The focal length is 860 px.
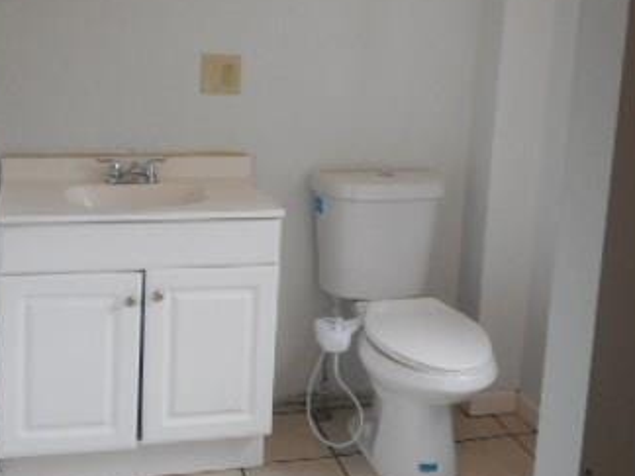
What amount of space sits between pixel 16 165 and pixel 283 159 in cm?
84

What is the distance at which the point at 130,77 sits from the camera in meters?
2.68

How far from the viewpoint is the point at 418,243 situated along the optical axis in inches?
112

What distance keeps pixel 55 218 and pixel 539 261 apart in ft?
5.26

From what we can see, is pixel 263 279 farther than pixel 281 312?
No

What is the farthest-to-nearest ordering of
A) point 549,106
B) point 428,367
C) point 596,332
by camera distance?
point 549,106 → point 428,367 → point 596,332

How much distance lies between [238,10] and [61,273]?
1.01 metres

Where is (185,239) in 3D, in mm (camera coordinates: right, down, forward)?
(-366, 3, 2402)

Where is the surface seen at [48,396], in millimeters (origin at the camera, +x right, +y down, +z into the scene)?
(-730, 426, 2391)

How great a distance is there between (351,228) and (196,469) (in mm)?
867

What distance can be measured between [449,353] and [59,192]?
47.9 inches

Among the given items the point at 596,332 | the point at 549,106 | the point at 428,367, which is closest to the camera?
the point at 596,332

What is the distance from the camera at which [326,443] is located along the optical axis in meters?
2.87

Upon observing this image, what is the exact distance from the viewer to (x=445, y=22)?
2919 millimetres

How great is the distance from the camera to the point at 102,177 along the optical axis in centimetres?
267

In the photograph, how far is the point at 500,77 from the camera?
2.84m

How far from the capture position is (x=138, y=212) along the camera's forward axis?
2.37 metres

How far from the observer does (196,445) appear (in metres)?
2.64

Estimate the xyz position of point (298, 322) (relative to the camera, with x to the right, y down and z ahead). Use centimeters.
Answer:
(-6, 29, 303)

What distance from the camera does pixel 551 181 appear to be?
114 inches

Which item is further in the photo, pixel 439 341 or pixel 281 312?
pixel 281 312

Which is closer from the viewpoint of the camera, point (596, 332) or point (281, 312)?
point (596, 332)

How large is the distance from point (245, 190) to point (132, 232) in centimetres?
45
